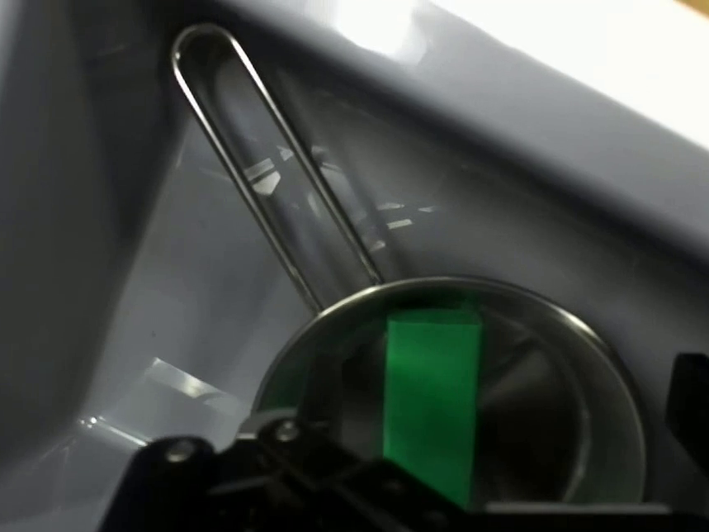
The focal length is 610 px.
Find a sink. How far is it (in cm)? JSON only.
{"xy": [33, 273], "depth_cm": 15.5}
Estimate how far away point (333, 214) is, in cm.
18.1
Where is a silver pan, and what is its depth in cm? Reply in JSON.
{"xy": [614, 413], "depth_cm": 18.2}
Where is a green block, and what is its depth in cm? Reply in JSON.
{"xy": [432, 388], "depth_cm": 18.0}
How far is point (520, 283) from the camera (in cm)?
18.9
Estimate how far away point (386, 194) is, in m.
0.183
